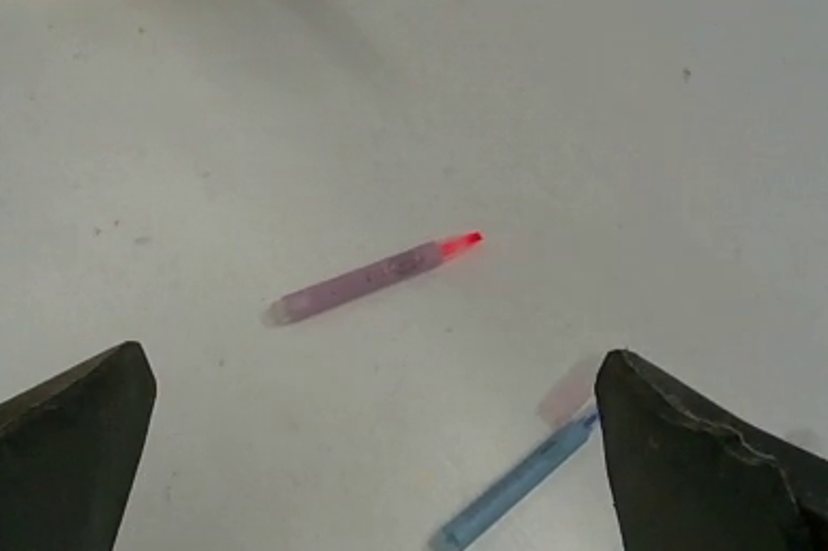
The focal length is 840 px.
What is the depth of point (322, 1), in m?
0.463
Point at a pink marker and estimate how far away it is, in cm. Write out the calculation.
Location: (387, 273)
Edges: (269, 317), (481, 235)
Span in the image = sqrt((481 - 269)^2 + (317 - 235)^2) = 227 px
Physical span: about 10.7 cm
Depth = focal length * physical span / span in the image = 840 * 10.7 / 227 = 39.6 cm
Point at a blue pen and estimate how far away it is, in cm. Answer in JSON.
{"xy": [563, 444], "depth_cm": 34.8}
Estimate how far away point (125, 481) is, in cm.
13.9
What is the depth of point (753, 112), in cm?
49.4
